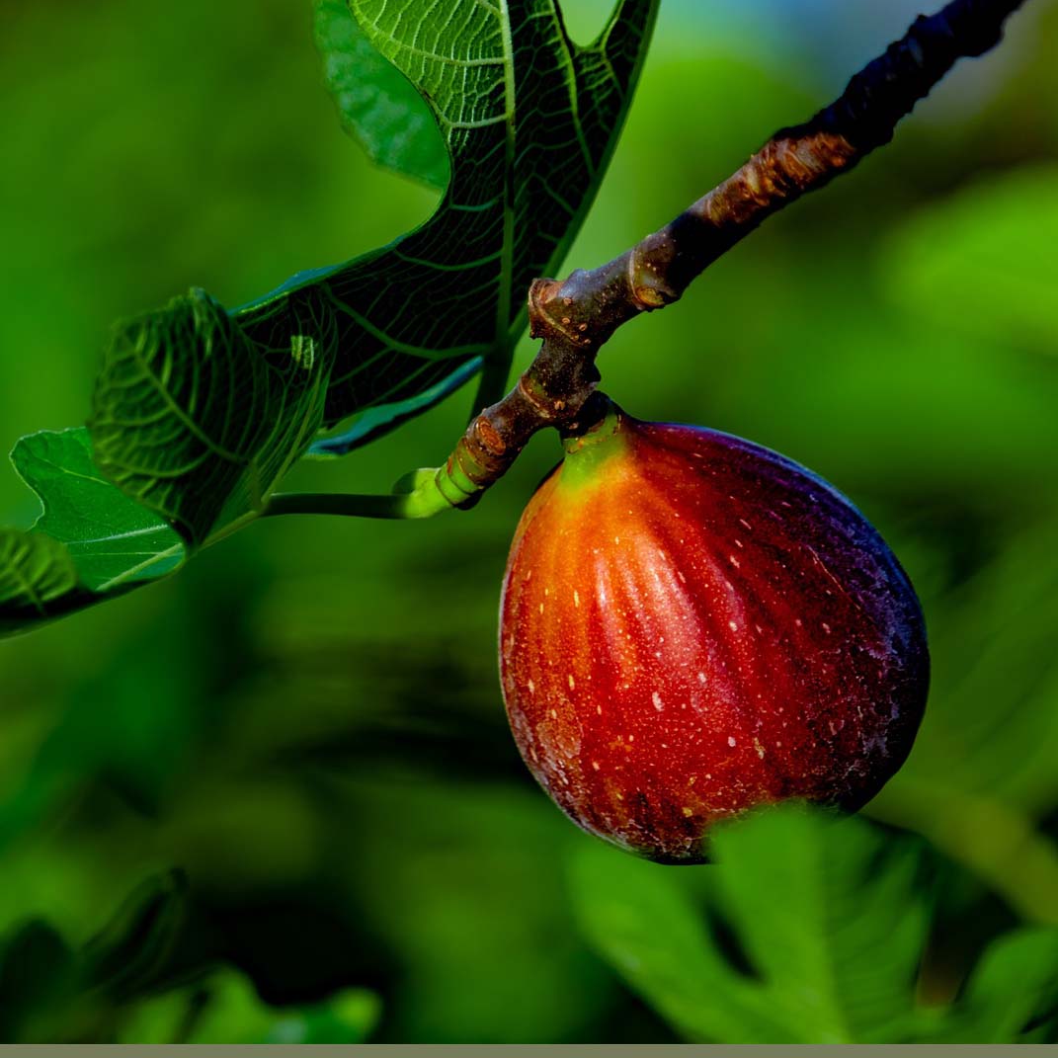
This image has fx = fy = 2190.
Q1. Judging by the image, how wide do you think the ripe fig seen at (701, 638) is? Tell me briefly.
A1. Close to 4.8 centimeters.

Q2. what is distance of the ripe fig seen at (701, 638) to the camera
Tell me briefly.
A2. About 22.8 centimeters.

